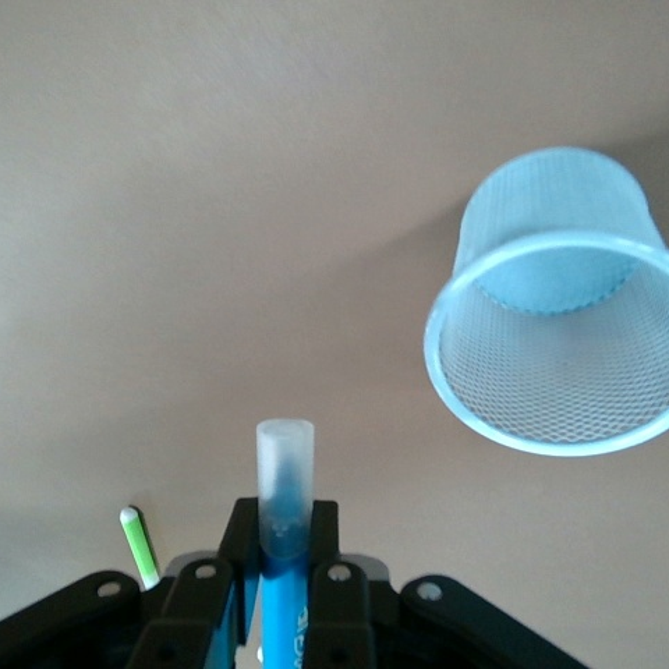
Let me know whether the blue cup at (x=574, y=337) exceeds 17 cm in width. Answer: no
what is distance between the blue marker at (x=283, y=439) and the blue cup at (x=574, y=337)
Use cm. Answer: Just about 17.2 cm.
Guess how far the blue cup at (x=574, y=337) is from the lens. Use cm. Answer: It's about 25.0 cm away.
How long is the blue cup at (x=574, y=337) in actual size in cm? Answer: About 12.2 cm.
